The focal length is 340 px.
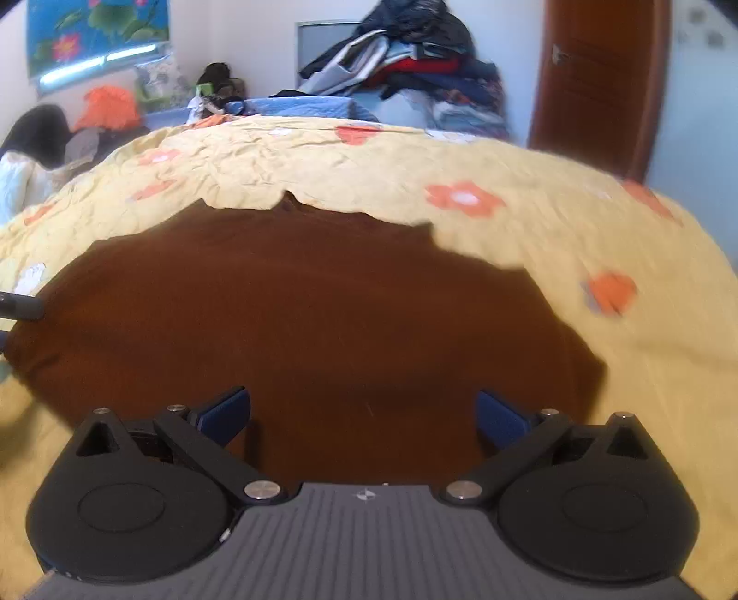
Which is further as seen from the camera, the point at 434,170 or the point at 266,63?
the point at 266,63

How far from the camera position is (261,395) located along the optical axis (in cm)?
17.4

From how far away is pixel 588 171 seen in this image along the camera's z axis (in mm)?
526

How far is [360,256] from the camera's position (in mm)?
277

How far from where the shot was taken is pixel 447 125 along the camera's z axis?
5.821 ft

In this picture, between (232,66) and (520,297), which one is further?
(232,66)

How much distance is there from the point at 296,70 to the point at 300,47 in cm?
20.3

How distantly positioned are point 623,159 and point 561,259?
248.8 centimetres

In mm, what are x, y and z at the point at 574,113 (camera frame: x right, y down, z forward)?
(1444, -1336, 1744)

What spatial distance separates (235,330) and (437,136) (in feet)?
1.896

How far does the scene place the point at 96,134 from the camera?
747 millimetres

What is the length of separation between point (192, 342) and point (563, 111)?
8.351ft

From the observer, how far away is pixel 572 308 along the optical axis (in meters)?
0.236

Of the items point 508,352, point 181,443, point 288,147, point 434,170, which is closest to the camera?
point 181,443

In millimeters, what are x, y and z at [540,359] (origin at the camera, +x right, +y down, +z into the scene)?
(111, 33, 195)

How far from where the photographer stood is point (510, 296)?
240mm

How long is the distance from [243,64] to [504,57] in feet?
6.836

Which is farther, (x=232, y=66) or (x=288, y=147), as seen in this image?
(x=232, y=66)

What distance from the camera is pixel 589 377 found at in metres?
0.185

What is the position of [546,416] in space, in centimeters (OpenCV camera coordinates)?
(5.0, 3.0, 8.1)

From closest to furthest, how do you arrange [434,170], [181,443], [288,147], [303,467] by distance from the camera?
[181,443], [303,467], [434,170], [288,147]

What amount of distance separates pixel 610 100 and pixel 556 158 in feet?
6.582

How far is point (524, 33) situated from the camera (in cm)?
152.1
